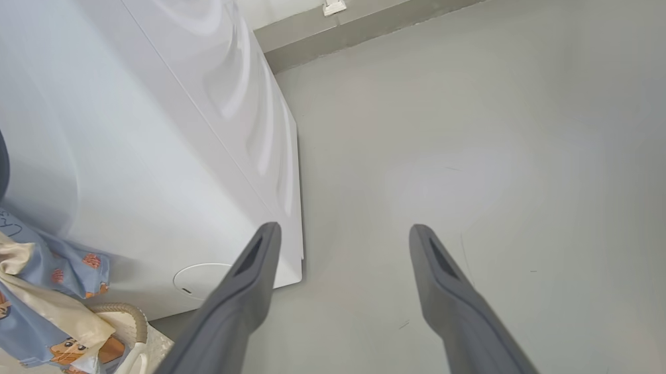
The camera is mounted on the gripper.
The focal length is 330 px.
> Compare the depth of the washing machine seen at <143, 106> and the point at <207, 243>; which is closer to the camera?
the washing machine seen at <143, 106>
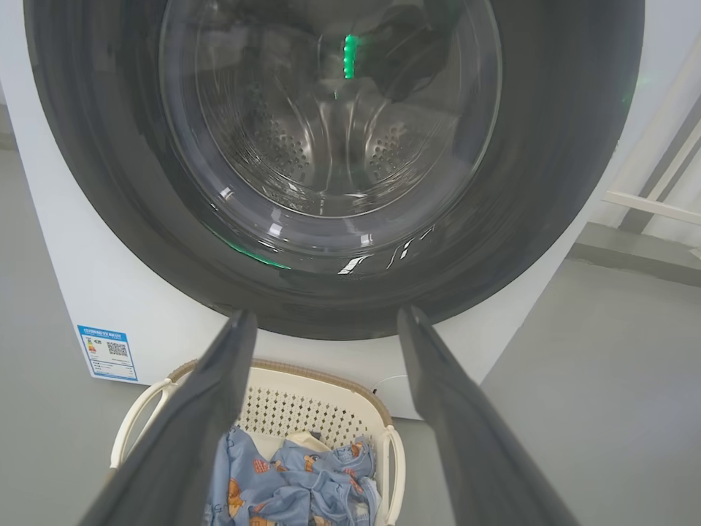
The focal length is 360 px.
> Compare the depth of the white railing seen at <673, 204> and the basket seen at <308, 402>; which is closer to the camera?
the basket
